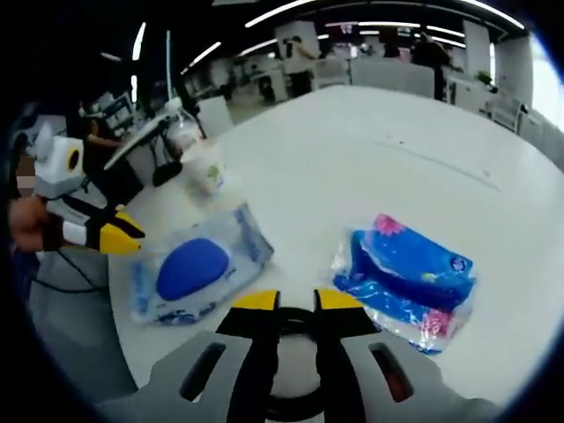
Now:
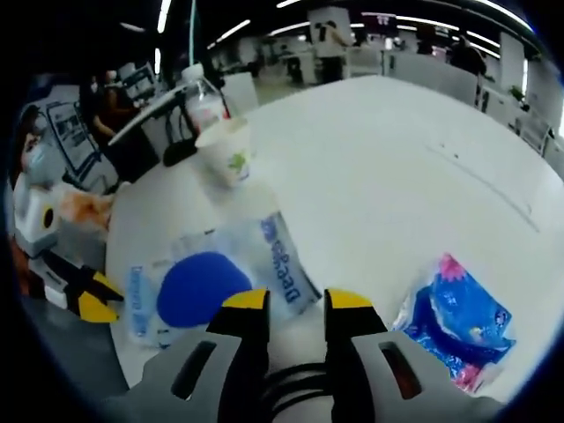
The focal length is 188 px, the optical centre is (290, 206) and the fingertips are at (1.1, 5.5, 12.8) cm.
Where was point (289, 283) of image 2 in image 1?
[252, 246]
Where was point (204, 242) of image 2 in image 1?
[191, 233]
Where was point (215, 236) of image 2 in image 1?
[200, 227]
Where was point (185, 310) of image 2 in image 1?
[180, 286]
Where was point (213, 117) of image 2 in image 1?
[192, 140]
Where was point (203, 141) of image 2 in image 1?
[185, 159]
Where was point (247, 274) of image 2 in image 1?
[225, 250]
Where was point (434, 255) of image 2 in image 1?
[372, 218]
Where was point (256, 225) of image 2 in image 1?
[230, 214]
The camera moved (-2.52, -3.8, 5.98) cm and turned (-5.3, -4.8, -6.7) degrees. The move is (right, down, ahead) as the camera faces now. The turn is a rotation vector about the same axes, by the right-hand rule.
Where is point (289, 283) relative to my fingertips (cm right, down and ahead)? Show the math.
Match in image 1: (252, 246)
Lens distortion: small
Corrected for the turn = (252, 246) rotated by (5.3, 4.8, 6.7) degrees = (265, 224)
Disparity in y = 224 - 283 = -59 px
Pixels from centre = 224 - 206 = 18 px
Depth = (focal length × move down - pixels from centre × move ahead) / disparity = (188 × (-3.8) - 18 × 5.98) / (-59) = (-714.4 - 107.64) / (-59) = -822.04 / (-59) = 13.9 cm
Right of the camera ≈ -0.1 cm
Down from the camera ≈ 6.1 cm
From the fingertips = (right, down, depth) - fingertips = (-0.1, 6.1, 13.9) - (1.1, 5.5, 12.8) = (-1.2, 0.6, 1.1) cm
Is that point where the fingertips would close? maybe
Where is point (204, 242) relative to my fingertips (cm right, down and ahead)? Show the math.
Match in image 1: (191, 233)
Lens distortion: significant, but it mostly cancels in the depth
Corrected for the turn = (191, 233) rotated by (5.3, 4.8, 6.7) degrees = (209, 204)
Disparity in y = 204 - 242 = -38 px
Pixels from centre = 204 - 206 = -2 px
Depth = (focal length × move down - pixels from centre × move ahead) / disparity = (188 × (-3.8) - (-2) × 5.98) / (-38) = (-714.4 - (-11.96)) / (-38) = -702.44 / (-38) = 18.5 cm
Right of the camera ≈ -9.4 cm
Down from the camera ≈ 3.9 cm
From the fingertips = (right, down, depth) - fingertips = (-9.4, 3.9, 18.5) - (1.1, 5.5, 12.8) = (-10.5, -1.6, 5.7) cm
Is that point where the fingertips would close? no
